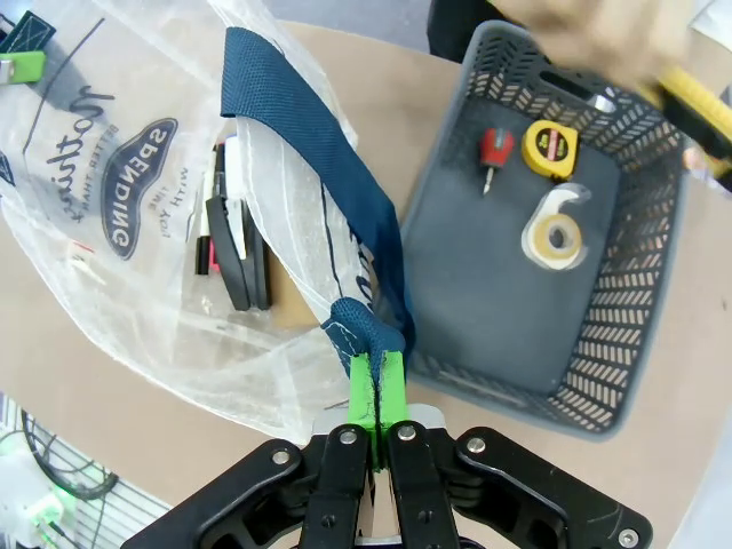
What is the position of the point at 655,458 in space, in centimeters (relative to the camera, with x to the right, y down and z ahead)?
(35.2, 21.4, 38.7)

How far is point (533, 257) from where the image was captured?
1.336 ft

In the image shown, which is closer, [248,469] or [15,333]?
[248,469]

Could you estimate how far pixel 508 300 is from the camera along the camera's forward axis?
1.331ft

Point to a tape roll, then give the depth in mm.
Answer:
[555,235], 408 mm

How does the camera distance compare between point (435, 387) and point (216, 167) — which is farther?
point (216, 167)

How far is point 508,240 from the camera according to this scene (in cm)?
40.9

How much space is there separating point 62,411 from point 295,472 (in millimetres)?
510

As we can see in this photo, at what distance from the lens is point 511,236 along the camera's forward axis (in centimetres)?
40.9

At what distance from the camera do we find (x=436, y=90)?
420 mm

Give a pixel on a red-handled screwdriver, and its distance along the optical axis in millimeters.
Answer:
(494,149), 395 millimeters

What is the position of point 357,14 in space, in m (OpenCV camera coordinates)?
(-0.035, -1.004, 1.335)

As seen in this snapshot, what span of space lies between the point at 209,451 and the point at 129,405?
0.111m

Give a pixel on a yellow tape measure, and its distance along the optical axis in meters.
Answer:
[549, 149], 0.396 meters

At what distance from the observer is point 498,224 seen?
410 mm

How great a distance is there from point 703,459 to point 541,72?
518 mm

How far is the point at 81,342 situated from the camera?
0.421 m

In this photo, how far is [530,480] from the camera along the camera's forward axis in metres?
0.082

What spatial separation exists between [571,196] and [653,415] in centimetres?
27.7

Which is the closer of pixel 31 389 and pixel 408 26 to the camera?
pixel 31 389
